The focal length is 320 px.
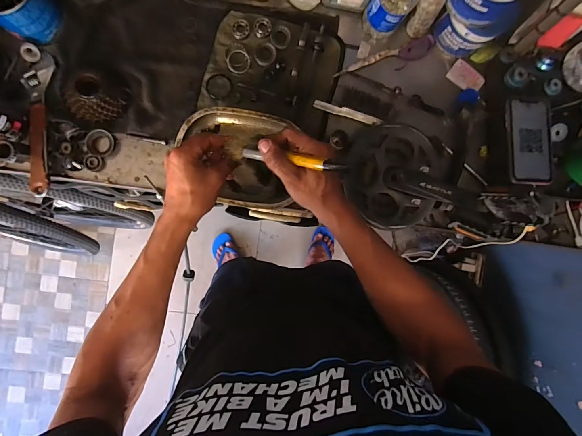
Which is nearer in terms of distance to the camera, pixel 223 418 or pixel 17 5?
pixel 223 418

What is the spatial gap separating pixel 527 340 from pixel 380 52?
0.902m

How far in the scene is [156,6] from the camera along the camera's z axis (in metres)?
0.549

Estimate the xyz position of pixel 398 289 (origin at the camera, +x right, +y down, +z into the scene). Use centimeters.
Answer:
(13.3, 8.9, 40.0)

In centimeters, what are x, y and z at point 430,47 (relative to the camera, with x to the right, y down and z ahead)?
(26.1, -32.0, 60.7)

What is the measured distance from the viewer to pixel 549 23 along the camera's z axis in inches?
19.25

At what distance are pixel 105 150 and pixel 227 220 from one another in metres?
0.888

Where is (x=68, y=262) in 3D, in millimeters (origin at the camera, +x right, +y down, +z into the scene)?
(-930, 188, 1353)

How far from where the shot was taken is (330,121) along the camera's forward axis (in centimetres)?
58.7

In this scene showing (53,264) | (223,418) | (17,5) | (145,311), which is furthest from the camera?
(53,264)

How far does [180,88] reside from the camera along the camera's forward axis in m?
0.556

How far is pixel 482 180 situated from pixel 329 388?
518 millimetres

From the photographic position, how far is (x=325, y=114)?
0.579 metres

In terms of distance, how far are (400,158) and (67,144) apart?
566 mm

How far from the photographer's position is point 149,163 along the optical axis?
55.5 cm

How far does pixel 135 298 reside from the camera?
1.261 ft

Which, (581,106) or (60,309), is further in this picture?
(60,309)

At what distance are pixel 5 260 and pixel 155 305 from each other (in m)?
1.391

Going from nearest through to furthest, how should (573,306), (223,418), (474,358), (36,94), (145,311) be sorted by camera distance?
1. (223,418)
2. (474,358)
3. (145,311)
4. (36,94)
5. (573,306)

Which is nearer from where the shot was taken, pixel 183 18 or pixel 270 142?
pixel 270 142

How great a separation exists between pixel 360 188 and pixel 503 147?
259mm

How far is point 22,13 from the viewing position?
0.474 meters

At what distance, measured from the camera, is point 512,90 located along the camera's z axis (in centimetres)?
54.9
